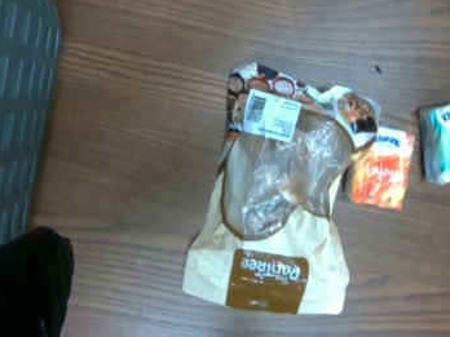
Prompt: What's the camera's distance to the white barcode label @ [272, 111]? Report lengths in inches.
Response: The camera is 14.9 inches from the white barcode label @ [272, 111].

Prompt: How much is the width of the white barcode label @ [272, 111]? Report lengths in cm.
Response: Probably around 4.7 centimetres.

